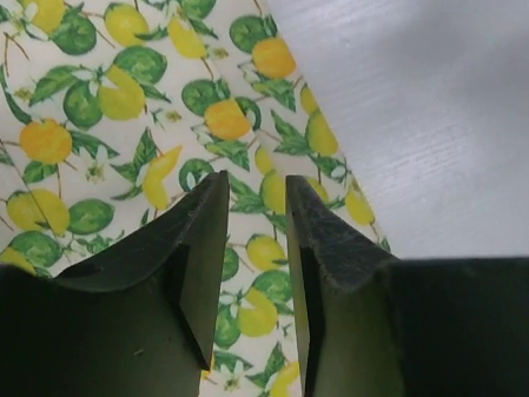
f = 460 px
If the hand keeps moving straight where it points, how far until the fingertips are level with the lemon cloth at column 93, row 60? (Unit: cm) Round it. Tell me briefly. Around 8 cm to go.
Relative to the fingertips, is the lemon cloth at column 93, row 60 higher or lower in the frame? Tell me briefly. In the frame, the lemon cloth at column 93, row 60 appears higher than the fingertips.
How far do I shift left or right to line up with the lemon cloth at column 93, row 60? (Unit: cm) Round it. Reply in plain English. 8 cm to the left to line up with the lemon cloth at column 93, row 60.
